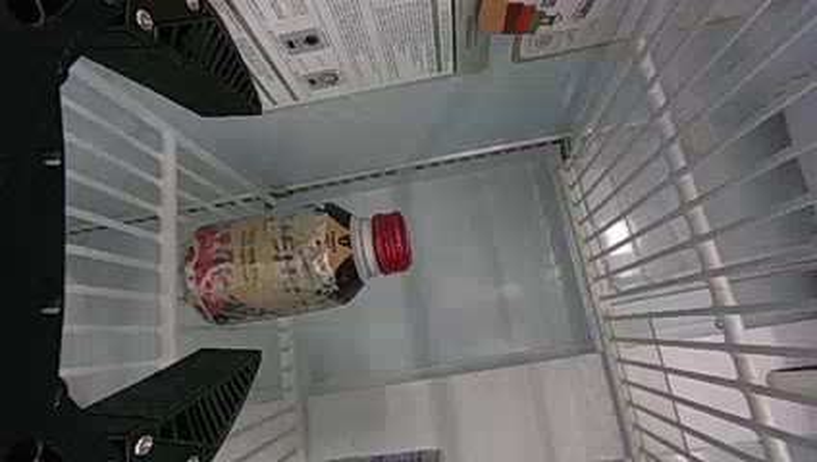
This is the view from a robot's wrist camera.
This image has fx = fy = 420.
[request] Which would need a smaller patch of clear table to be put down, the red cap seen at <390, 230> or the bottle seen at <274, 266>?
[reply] the red cap
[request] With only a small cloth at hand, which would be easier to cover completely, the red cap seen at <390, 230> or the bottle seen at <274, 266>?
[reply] the red cap
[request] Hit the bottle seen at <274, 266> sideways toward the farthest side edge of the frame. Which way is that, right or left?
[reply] right
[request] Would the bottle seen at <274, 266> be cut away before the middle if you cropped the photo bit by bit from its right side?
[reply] no
